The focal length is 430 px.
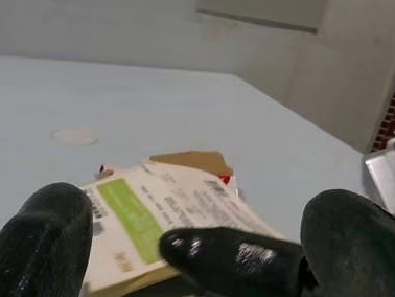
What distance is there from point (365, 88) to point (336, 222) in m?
1.06

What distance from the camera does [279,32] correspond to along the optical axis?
94.0 cm

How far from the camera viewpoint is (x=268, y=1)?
36.09 inches

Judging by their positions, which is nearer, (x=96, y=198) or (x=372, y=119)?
(x=96, y=198)

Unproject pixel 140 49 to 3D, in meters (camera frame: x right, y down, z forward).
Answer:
(-0.119, -0.204, 0.884)

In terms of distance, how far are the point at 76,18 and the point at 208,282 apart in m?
0.77

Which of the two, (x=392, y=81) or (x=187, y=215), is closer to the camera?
(x=187, y=215)

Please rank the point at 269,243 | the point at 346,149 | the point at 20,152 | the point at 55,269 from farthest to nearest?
the point at 346,149, the point at 20,152, the point at 269,243, the point at 55,269

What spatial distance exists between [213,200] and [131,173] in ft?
0.21

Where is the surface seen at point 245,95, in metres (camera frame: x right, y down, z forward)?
(0.090, -0.100, 0.826)

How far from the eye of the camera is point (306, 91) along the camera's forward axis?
3.305 feet

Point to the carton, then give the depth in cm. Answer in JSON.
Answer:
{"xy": [154, 217], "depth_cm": 27.2}

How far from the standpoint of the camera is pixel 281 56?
3.144 ft

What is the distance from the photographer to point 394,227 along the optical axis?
79 millimetres

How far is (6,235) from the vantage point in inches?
2.80

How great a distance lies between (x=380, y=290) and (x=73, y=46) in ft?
2.85

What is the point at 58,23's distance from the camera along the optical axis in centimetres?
84.8

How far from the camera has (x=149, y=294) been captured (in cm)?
24.5
